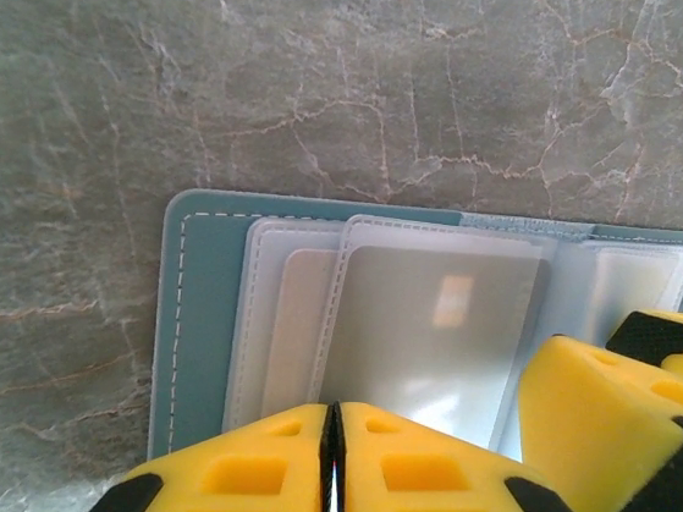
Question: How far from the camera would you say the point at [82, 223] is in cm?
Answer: around 7.2 centimetres

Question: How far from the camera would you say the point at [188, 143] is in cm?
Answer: around 7.5 centimetres

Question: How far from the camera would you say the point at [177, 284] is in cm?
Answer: around 8.1 centimetres

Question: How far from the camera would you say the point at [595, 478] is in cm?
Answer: around 7.5 centimetres

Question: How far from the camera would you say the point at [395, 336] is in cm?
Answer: around 10.4 centimetres

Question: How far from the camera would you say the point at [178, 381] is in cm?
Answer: around 8.6 centimetres

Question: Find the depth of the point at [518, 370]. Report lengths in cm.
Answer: around 12.6 centimetres

